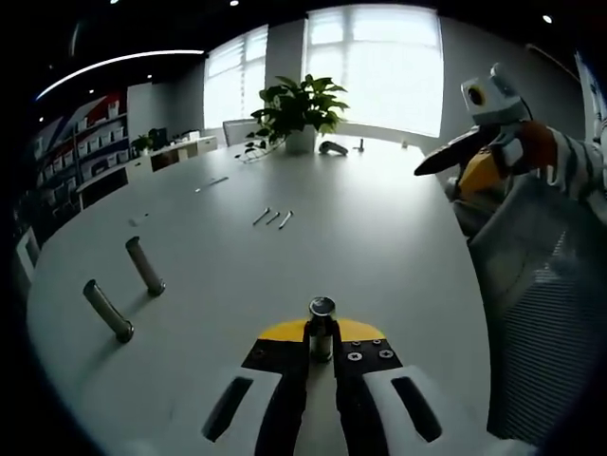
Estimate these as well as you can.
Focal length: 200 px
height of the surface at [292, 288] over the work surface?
0.0 in

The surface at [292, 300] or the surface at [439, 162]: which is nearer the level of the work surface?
The surface at [292, 300]

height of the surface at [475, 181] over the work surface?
4.8 in

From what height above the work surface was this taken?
5.8 in

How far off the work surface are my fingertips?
1.5 in

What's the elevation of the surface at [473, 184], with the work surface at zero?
4.7 in

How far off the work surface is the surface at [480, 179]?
4.9 in

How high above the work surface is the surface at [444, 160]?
4.7 in

